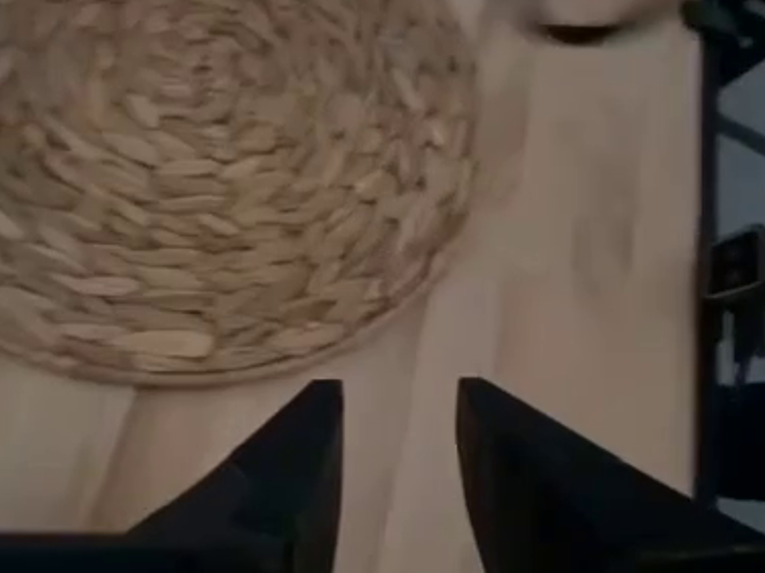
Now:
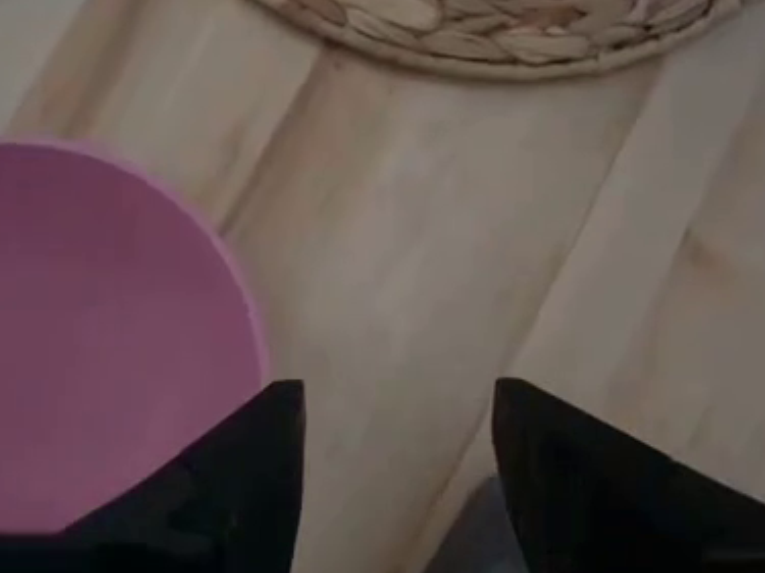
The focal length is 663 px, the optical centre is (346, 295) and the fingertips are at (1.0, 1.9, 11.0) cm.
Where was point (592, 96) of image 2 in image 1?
[359, 362]
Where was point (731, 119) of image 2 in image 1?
[473, 345]
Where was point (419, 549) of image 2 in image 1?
out of view
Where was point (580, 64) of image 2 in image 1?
[341, 344]
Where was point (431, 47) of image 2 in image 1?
[215, 366]
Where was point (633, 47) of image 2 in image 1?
[380, 317]
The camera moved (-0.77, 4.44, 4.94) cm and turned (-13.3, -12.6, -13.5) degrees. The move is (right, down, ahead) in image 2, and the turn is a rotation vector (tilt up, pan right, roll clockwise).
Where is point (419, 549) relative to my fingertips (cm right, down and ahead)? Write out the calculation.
In image 1: out of view, so can't triangulate
Depth: about 25.6 cm
Right of the camera = (x - centre x) * depth / focal length = (419 - 346) * 25.6 / 663 = 2.8 cm
Down from the camera = (y - centre y) * depth / focal length = (549 - 295) * 25.6 / 663 = 9.8 cm
Offset = (right, down, depth) - fingertips = (2.8, 9.8, 25.6) - (1.0, 1.9, 11.0) = (1.8, 7.9, 14.6) cm
Would closing now pinch that exact spot? no
